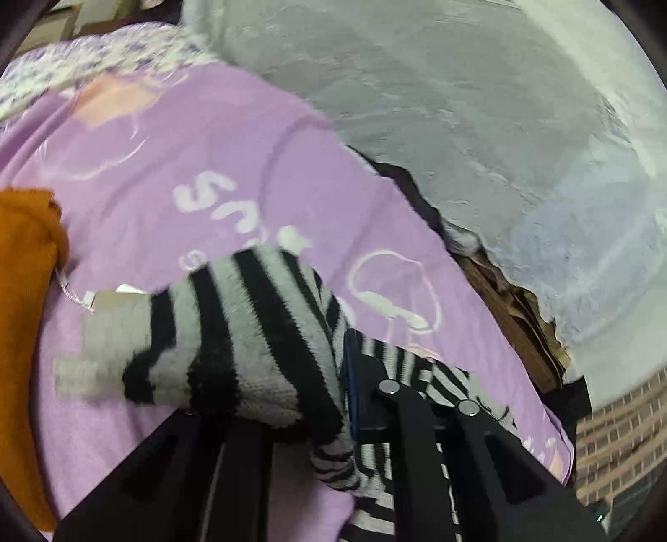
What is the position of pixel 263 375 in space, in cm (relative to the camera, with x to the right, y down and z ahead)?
(-2.0, 2.9, 6.6)

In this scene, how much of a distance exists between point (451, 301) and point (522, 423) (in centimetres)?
31.3

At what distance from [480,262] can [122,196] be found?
0.680 m

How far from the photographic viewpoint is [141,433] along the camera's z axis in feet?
0.313

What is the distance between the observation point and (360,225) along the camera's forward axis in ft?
1.128

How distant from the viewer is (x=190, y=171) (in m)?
0.223

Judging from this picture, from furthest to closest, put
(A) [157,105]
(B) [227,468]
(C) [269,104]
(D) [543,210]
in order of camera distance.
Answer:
(D) [543,210]
(C) [269,104]
(A) [157,105]
(B) [227,468]

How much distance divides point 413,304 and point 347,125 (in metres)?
0.413

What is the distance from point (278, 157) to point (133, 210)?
0.200 metres

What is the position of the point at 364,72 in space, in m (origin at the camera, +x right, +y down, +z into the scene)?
(0.066, -0.420, 0.424)

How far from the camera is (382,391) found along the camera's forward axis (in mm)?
77

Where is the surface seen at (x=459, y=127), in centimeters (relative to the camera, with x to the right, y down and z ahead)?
(26.5, -30.0, 43.3)

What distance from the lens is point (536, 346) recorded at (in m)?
0.588

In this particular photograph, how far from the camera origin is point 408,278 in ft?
1.168

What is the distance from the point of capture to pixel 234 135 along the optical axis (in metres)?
0.288

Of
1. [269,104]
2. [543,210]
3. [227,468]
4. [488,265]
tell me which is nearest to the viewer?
[227,468]

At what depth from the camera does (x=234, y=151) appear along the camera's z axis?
27.2cm

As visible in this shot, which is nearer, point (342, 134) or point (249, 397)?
point (249, 397)

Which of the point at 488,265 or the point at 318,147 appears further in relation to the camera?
the point at 488,265

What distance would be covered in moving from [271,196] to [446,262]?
0.321 m

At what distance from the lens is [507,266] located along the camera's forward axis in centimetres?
51.6

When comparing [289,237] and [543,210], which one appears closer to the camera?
[289,237]

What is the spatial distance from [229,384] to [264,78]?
0.658 m
